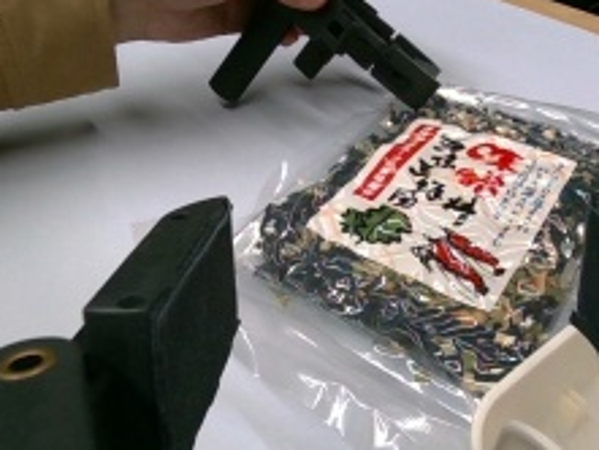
What's the distance to pixel (597, 107) from the camera position (millimetres)? Digits only.
=> 373
How far off is pixel (467, 153) from whoever took this picture (millimetres)? Digits only.
=> 326
Depth to pixel (489, 134), please. In millimetres, please. Digits only.
=> 337
what is distance of pixel (185, 172) to the camera
In millimetres, please. Digits only.
=> 369
